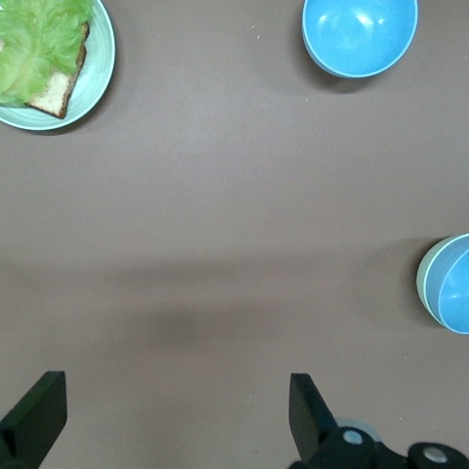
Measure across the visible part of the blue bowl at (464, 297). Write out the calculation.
Physical size ≈ 13.0 cm
Opposite edges: (464, 234), (464, 334)
Apparent size = 334 - 234 = 100 px
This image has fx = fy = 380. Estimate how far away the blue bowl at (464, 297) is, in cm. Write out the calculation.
Depth = focal length * physical size / apparent size = 380 * 13.0 / 100 = 49.4 cm
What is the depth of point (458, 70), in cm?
48.4
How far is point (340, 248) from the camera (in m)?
0.523
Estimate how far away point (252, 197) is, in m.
0.510
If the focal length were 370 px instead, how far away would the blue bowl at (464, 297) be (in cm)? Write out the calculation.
Depth = focal length * physical size / apparent size = 370 * 13.0 / 100 = 48.1 cm
